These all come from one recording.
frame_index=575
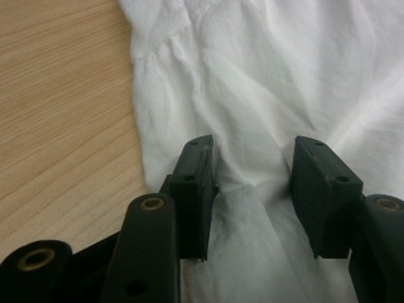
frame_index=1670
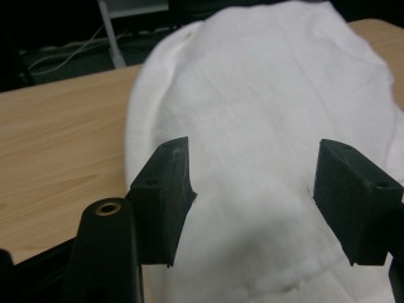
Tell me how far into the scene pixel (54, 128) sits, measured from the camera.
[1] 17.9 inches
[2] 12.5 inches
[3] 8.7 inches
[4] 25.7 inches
2
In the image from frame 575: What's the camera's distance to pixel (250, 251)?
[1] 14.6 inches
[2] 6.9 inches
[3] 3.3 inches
3
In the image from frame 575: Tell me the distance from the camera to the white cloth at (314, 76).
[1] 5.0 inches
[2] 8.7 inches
1
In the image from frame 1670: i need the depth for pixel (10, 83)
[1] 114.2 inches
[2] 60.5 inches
2
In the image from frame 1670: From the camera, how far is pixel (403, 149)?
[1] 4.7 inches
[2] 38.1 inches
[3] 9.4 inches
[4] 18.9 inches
3
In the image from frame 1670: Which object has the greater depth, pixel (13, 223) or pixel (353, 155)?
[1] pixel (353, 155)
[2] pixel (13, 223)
2
